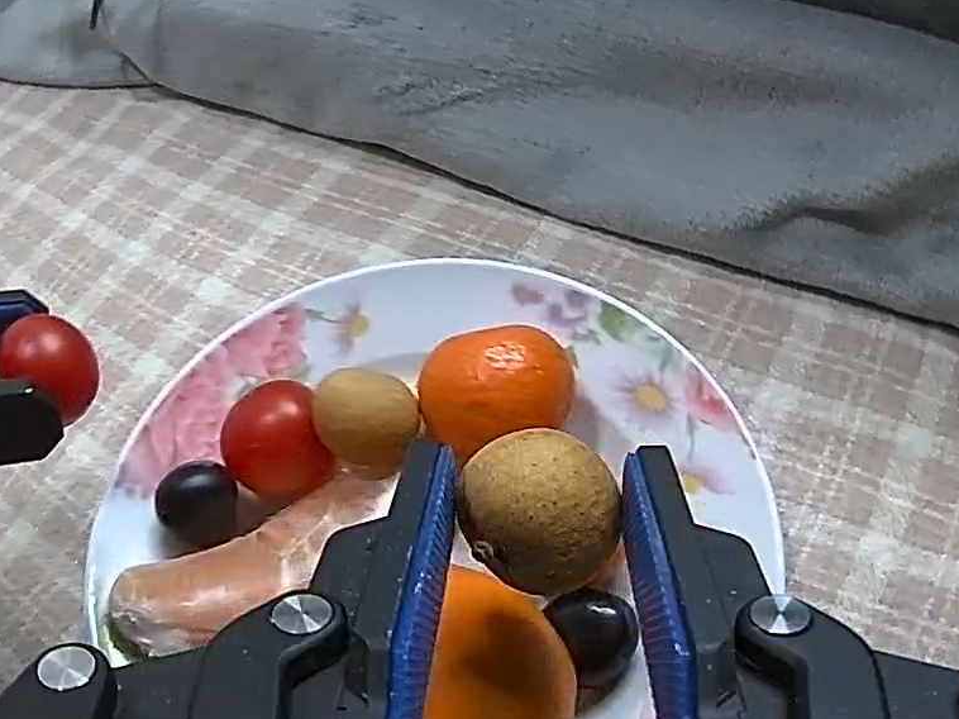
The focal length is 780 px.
Exceeds 60 mm in width: the small tan-brown round fruit at x=540, y=500?
no
Pick the nearer of the grey fleece blanket at x=886, y=163 and the small tan-brown round fruit at x=540, y=500.
small tan-brown round fruit
